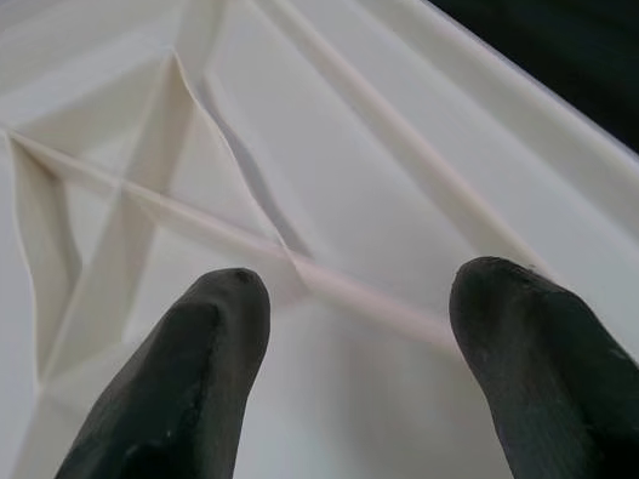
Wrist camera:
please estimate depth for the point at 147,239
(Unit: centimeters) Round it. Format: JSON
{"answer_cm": 20}
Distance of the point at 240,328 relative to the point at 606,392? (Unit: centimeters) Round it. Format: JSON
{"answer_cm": 5}
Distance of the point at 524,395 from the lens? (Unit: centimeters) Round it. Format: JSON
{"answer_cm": 7}
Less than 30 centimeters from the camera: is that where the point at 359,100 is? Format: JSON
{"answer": true}
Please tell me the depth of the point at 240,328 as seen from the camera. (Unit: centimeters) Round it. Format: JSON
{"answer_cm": 8}
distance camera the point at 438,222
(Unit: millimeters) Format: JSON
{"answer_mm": 179}
